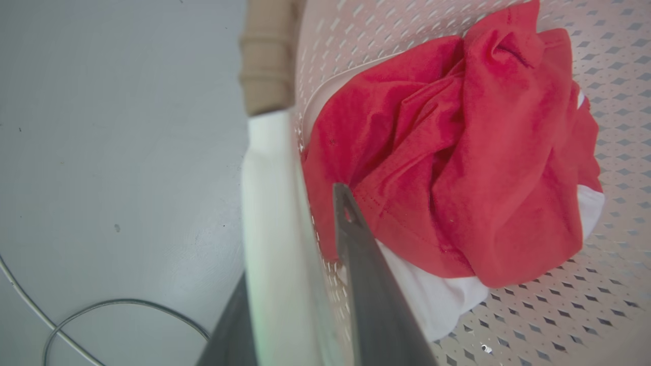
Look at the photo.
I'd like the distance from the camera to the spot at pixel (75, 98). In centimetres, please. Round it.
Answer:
20 centimetres from the camera.
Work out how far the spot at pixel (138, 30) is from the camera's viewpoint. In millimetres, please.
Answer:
206 millimetres, roughly.
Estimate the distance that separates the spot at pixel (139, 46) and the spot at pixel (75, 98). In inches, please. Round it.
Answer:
I get 3 inches.
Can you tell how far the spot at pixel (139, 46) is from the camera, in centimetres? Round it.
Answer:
Looks like 21 centimetres.
